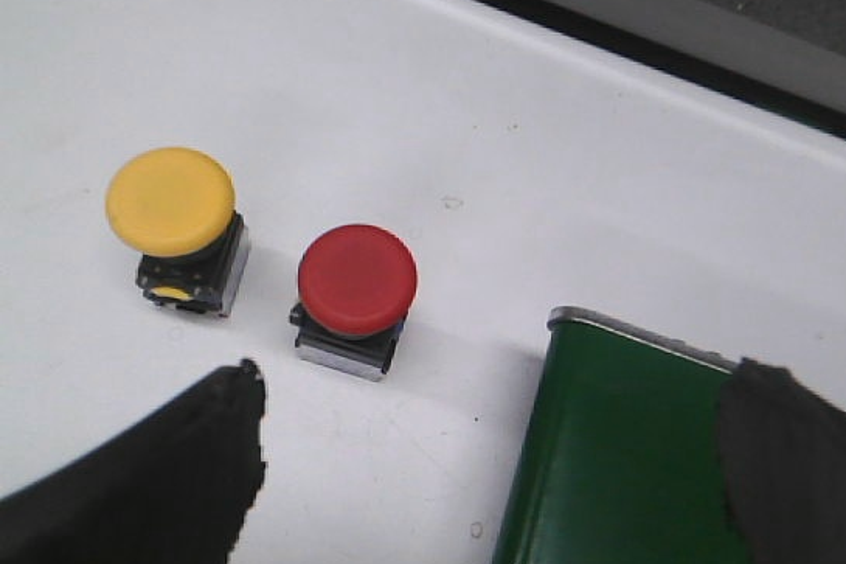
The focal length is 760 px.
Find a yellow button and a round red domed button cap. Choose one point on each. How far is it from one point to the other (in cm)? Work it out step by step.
Yellow button: at (171, 198), depth ≈ 24.5 cm
Round red domed button cap: at (357, 275), depth ≈ 24.7 cm
Gap in the image plane ≈ 6.4 cm
Depth gap = 24.7 - 24.5 = 0.2 cm
Total distance = sqrt(gap in the image plane^2 + depth gap^2) = sqrt(6.4^2 + 0.2^2) = 6.4 cm
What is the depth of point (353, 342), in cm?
27.2
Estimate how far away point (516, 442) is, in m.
0.31
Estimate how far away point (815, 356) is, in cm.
35.2
